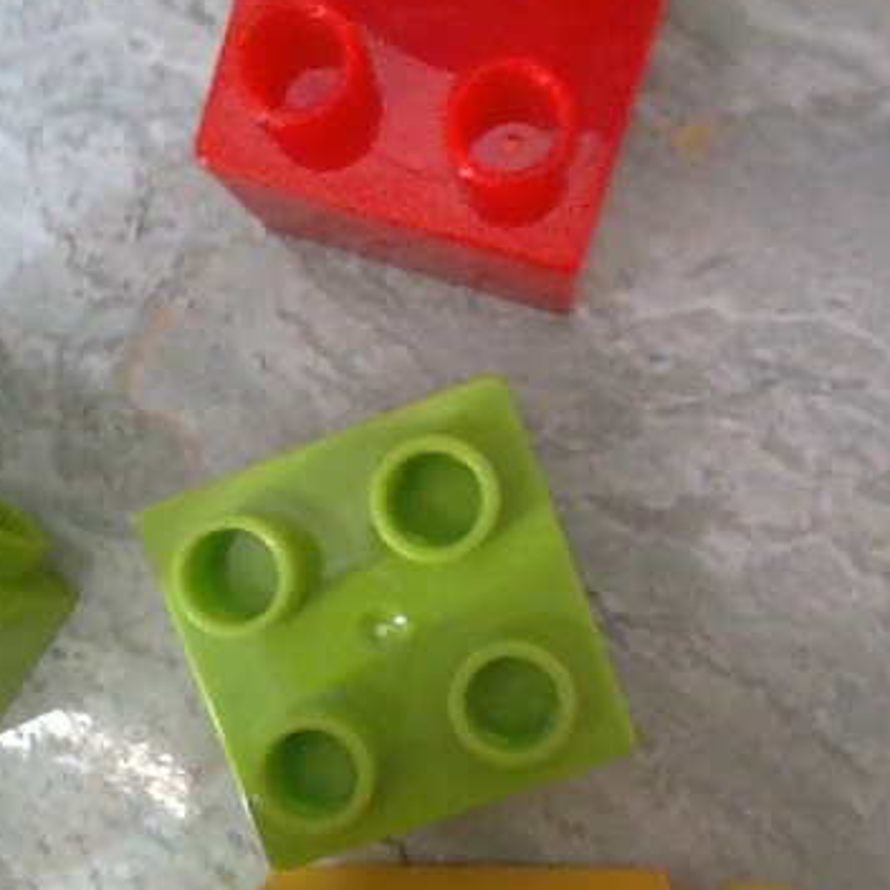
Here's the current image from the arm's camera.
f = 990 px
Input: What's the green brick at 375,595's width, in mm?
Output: Looks like 31 mm.
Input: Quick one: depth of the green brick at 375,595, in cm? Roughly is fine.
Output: The green brick at 375,595 sits about 8 cm away.
